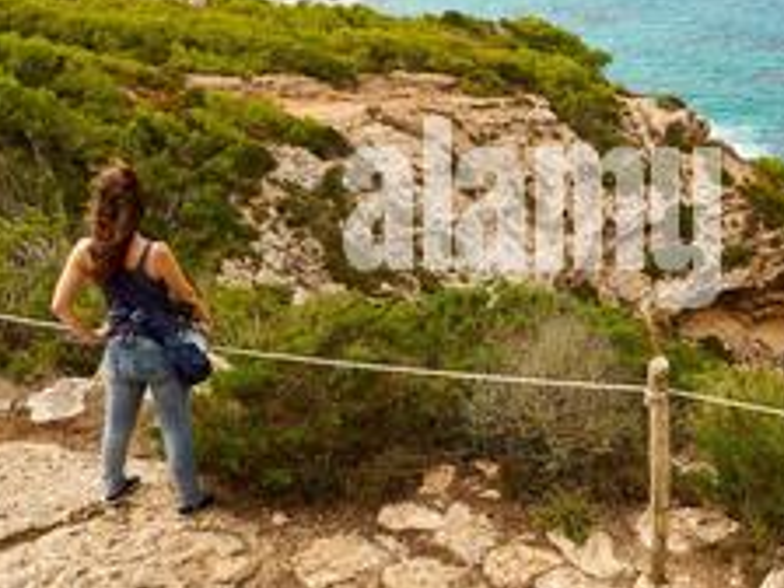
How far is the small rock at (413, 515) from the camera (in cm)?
686.7
